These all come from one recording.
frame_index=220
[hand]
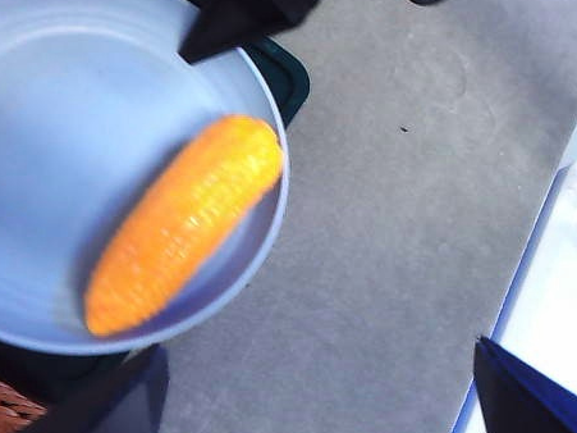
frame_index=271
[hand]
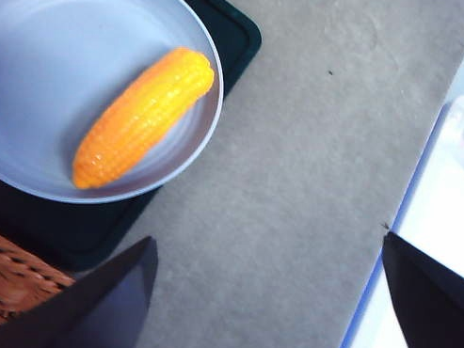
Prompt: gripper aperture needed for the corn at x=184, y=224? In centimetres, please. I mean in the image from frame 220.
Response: 4.6 centimeters

